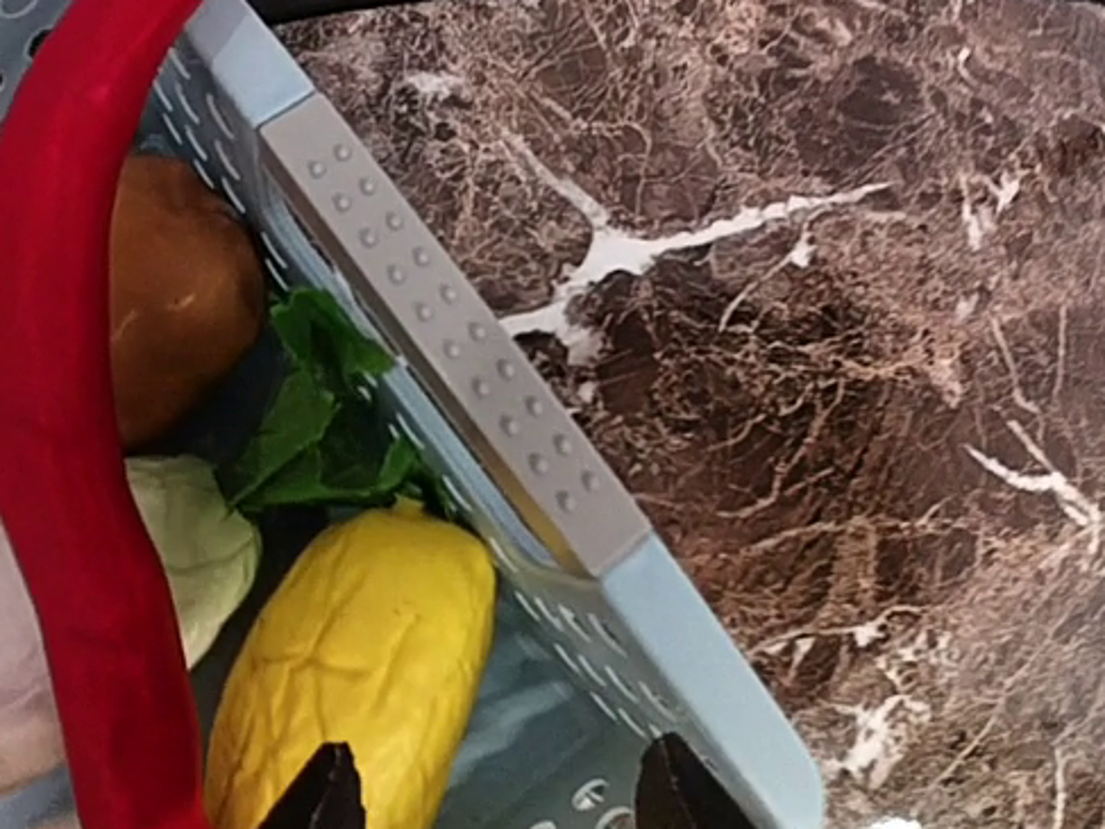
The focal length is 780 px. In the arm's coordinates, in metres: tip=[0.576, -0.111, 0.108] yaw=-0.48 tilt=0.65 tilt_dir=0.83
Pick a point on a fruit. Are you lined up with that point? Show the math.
Fruit: at (364, 655)
Spot straight below the gripper: (458, 706)
Offset right in the picture: about -0.018 m
Offset up in the picture: about 0.010 m
Picture right, in the arm's axes = (cos(yaw), sin(yaw)) = (cos(-0.48), sin(-0.48)) = (0.887, -0.462)
Picture up, in the arm's axes = (-sin(yaw), cos(yaw)) = (0.462, 0.887)
Move = offset right * picture right + offset up * picture up = -0.018 * (0.887, -0.462) + 0.010 * (0.462, 0.887) = (-0.011, 0.017) m
Target = tip + move = (0.576, -0.111) + (-0.011, 0.017) = (0.565, -0.094) m
Length of the move = sqrt((-0.011)^2 + 0.017^2) = 0.02025 m
Lined up (within 0.02 m)? 0.02025 >= 0.02, so no
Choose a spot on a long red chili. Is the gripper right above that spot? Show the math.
Long red chili: at (53, 459)
Spot straight below the gripper: (458, 706)
Offset right in the picture: about -0.058 m
Offset up in the picture: about 0.041 m
Picture right, in the arm's axes = (cos(yaw), sin(yaw)) = (cos(-0.48), sin(-0.48)) = (0.887, -0.462)
Picture up, in the arm's axes = (-sin(yaw), cos(yaw)) = (0.462, 0.887)
Move = offset right * picture right + offset up * picture up = -0.058 * (0.887, -0.462) + 0.041 * (0.462, 0.887) = (-0.033, 0.063) m
Target = tip + move = (0.576, -0.111) + (-0.033, 0.063) = (0.543, -0.048) m
Length of the move = sqrt((-0.033)^2 + 0.063^2) = 0.071 m
Lined up (within 0.02 m)? 0.071 >= 0.02, so no
